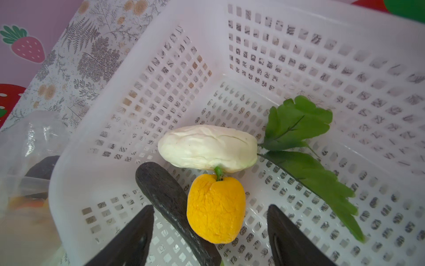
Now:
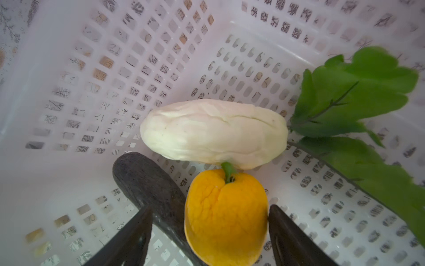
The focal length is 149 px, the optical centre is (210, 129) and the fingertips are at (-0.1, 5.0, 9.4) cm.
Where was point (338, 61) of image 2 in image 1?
[290, 102]
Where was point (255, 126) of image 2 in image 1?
[234, 142]
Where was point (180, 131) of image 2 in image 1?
[186, 145]
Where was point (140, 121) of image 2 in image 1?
[158, 139]
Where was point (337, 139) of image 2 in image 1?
[292, 153]
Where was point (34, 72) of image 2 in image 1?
[104, 107]
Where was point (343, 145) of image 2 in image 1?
[295, 157]
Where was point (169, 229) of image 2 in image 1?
[174, 219]
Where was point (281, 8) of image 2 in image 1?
[252, 69]
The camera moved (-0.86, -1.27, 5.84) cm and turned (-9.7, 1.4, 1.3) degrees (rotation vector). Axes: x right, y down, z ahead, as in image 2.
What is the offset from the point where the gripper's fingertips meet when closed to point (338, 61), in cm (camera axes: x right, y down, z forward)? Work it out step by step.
Match in image 1: (290, 102)
Lens distortion: small
Corrected for the turn = (290, 102) rotated by (9.7, -1.4, -1.3) degrees = (288, 74)
Parallax in x = 288 - 338 = -50 px
Pixels from centre = 288 - 210 = 78 px
Depth = (focal length * move right - pixels from centre * move ahead) / parallax = (149 * (-0.86) - 78 * 5.84) / (-50) = (-128.14 - 455.52) / (-50) = -583.66 / (-50) = 11.7 cm
Right of the camera: about 10.1 cm
Down from the camera: about -5.0 cm
From the fingertips = (right, down, depth) - fingertips = (10.1, -5.0, 11.7) - (-0.1, 5.0, 9.4) = (10.2, -10.0, 2.3) cm
Is that point where the fingertips would close? no
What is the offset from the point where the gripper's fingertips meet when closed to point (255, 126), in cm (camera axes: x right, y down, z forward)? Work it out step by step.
Match in image 1: (234, 142)
Lens distortion: small
Corrected for the turn = (234, 142) rotated by (9.7, -1.4, -1.3) degrees = (230, 116)
Parallax in x = 230 - 255 = -25 px
Pixels from centre = 230 - 210 = 20 px
Depth = (focal length * move right - pixels from centre * move ahead) / parallax = (149 * (-0.86) - 20 * 5.84) / (-25) = (-128.14 - 116.8) / (-25) = -244.94 / (-25) = 9.8 cm
Right of the camera = (x - centre x) * depth / focal length = (255 - 210) * 9.8 / 149 = 3.0 cm
Down from the camera = (y - centre y) * depth / focal length = (126 - 129) * 9.8 / 149 = -0.2 cm
From the fingertips = (right, down, depth) - fingertips = (3.0, -0.2, 9.8) - (-0.1, 5.0, 9.4) = (3.1, -5.2, 0.4) cm
Is that point where the fingertips would close? no
